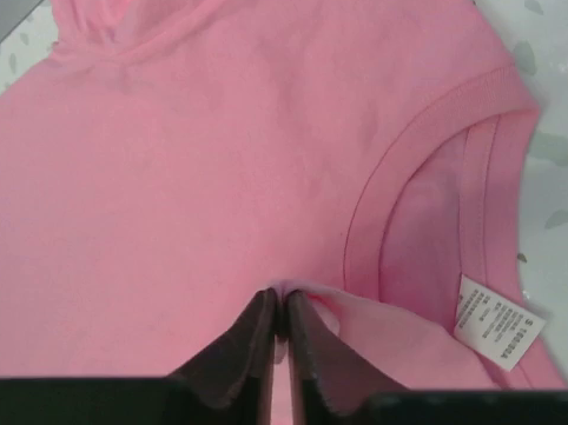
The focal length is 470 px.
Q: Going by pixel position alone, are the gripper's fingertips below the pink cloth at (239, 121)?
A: Yes.
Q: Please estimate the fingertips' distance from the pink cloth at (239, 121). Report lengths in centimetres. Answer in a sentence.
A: From the fingertips, the distance to the pink cloth comes to 14.4 cm.
